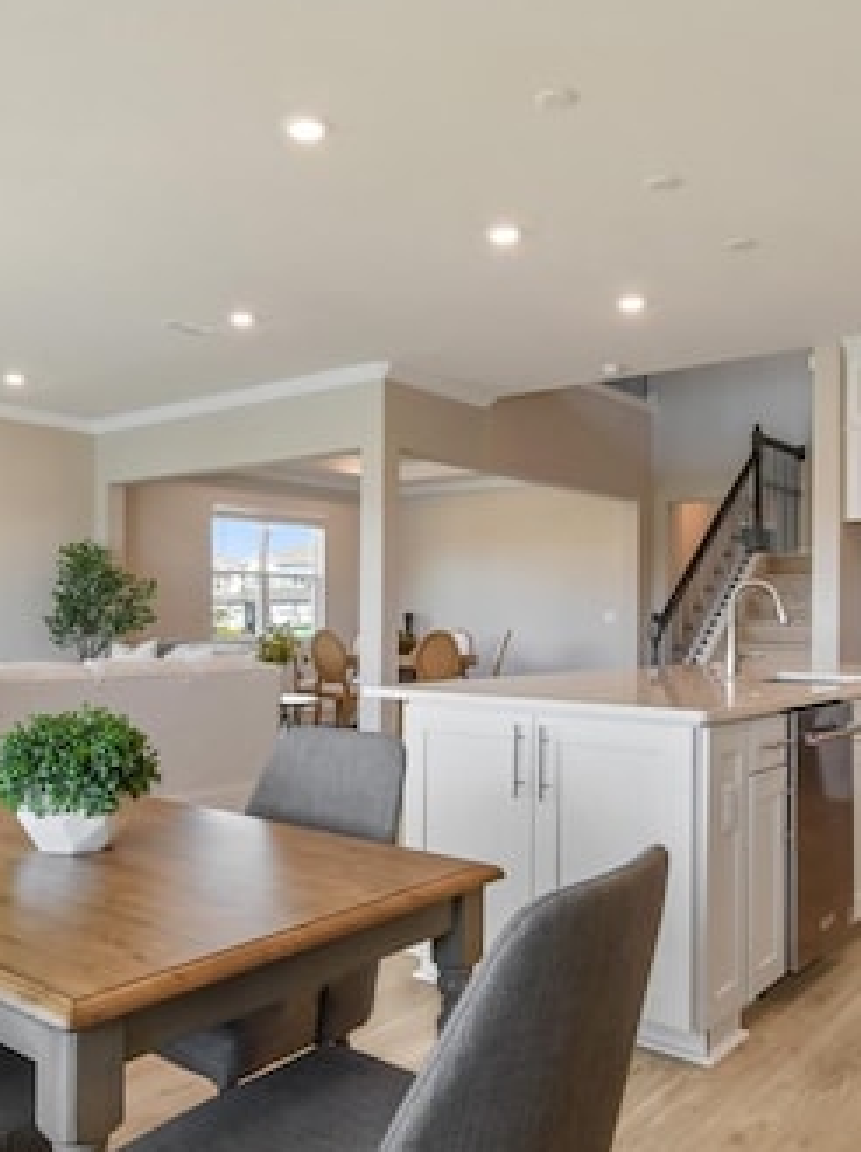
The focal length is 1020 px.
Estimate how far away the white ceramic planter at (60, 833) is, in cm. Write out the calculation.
Endpoints: (17, 823), (117, 826)
Real size ≈ 17.3 cm
Size in the image = √((117 − 17)² + (826 − 823)²) = 100 px
Depth = focal length × real size / size in the image = 1020 × 17.3 / 100 = 176.5 cm
